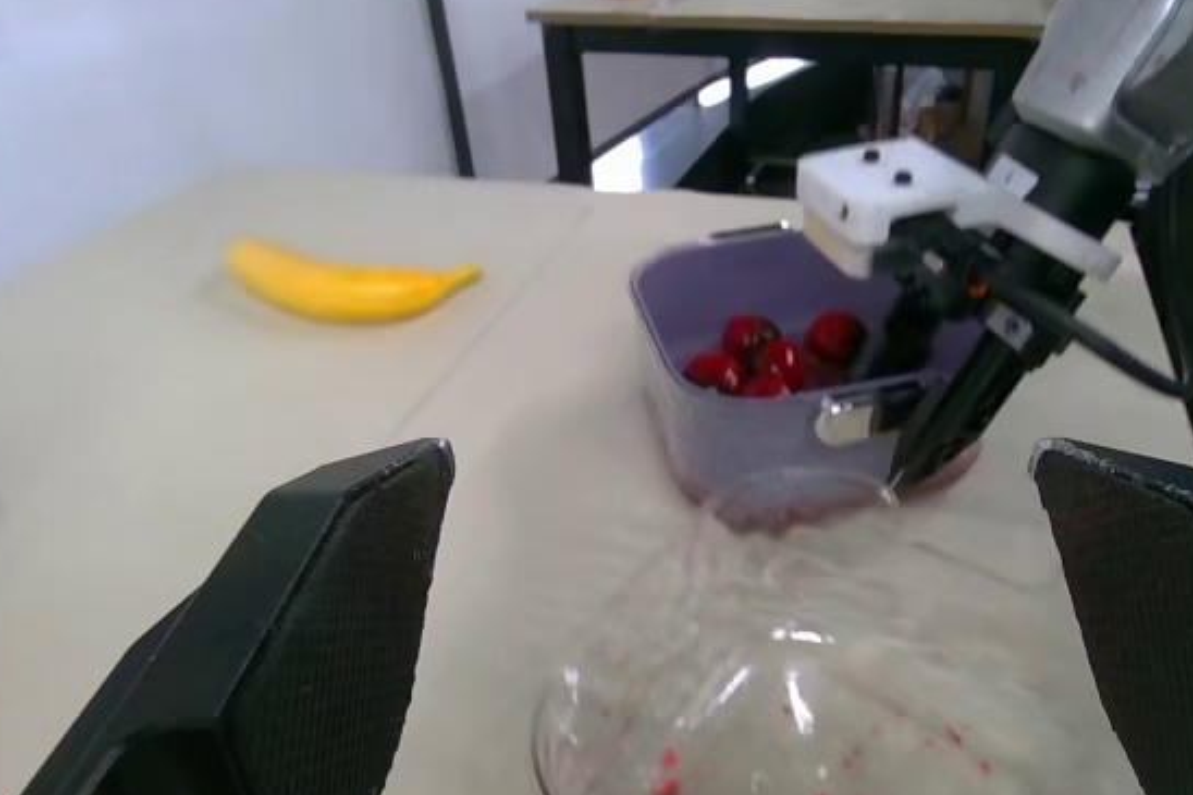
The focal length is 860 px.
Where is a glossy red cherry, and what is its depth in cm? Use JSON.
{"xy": [719, 371], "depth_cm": 41.5}
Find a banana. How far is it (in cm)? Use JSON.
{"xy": [327, 292], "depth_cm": 53.6}
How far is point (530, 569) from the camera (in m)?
0.36
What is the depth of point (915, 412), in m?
0.33
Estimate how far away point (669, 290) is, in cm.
44.1
